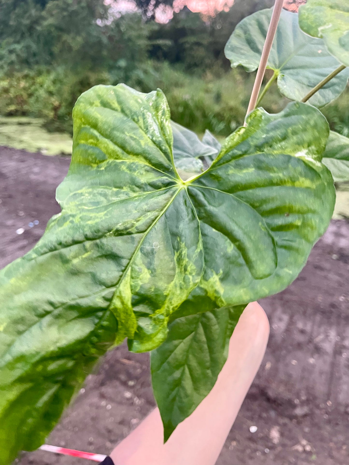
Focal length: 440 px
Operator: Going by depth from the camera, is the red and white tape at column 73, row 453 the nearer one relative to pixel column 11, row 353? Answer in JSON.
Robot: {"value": false}
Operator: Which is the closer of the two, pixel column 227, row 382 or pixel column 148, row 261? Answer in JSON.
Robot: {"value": "pixel column 148, row 261"}
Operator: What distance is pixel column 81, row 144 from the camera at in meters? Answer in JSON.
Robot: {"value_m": 0.801}
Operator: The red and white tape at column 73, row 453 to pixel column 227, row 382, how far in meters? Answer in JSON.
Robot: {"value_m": 0.567}
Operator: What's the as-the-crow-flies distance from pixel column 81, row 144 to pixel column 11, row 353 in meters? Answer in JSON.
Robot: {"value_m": 0.377}
